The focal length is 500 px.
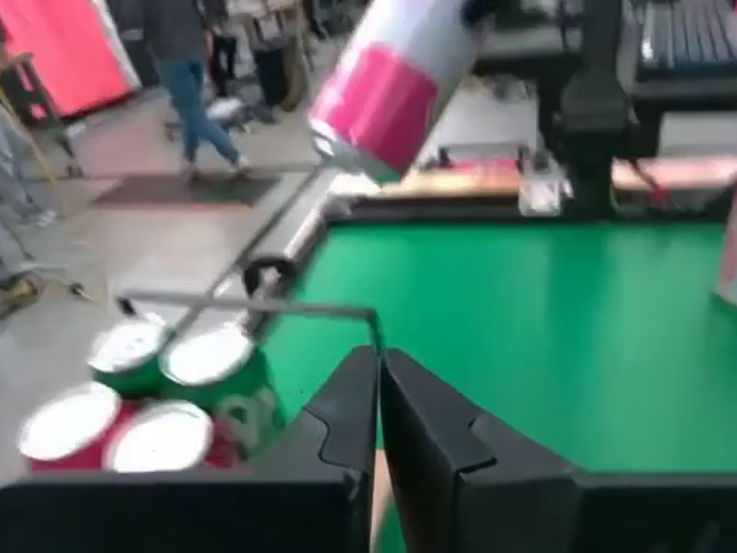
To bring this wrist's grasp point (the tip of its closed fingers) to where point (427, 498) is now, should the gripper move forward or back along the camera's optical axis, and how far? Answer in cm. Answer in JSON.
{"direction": "back", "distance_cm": 4.0}

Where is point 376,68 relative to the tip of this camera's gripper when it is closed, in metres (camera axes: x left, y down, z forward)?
(-0.002, -0.129, 0.152)

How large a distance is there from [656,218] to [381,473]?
488 millimetres

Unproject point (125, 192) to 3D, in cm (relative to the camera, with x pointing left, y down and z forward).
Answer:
(174.9, -60.1, 344.0)

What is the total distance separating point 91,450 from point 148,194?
344.5 cm

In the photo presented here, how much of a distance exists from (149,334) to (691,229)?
609 mm

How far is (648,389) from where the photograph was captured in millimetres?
436

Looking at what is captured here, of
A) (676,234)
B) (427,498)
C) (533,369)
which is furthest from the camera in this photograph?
(676,234)

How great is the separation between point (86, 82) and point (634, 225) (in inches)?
219.22

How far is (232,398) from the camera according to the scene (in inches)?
11.42

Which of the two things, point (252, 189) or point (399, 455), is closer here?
point (399, 455)

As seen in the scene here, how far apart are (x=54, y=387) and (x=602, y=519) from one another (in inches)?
88.46

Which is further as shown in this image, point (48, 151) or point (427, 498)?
point (48, 151)

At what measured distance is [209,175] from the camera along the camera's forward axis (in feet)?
11.266

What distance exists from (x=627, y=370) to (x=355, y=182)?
0.540m

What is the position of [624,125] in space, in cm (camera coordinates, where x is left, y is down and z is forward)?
(-28.4, -16.9, 57.7)

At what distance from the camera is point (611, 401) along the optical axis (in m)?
0.431

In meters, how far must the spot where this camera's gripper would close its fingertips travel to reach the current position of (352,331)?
0.452

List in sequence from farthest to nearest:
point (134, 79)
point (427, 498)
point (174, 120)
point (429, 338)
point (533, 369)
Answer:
1. point (134, 79)
2. point (174, 120)
3. point (429, 338)
4. point (533, 369)
5. point (427, 498)

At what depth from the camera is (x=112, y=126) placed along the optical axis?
4961 millimetres

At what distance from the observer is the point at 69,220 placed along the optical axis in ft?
10.559

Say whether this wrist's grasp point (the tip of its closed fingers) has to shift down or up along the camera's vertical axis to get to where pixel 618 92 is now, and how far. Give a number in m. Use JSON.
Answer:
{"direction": "up", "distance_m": 0.224}

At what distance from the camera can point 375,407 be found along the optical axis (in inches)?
3.05

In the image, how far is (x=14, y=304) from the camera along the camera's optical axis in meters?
2.446

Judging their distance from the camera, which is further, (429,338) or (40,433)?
(429,338)

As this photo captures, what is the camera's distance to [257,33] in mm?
4261

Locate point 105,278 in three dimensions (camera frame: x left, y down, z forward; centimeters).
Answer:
(138.2, 1.2, 250.0)
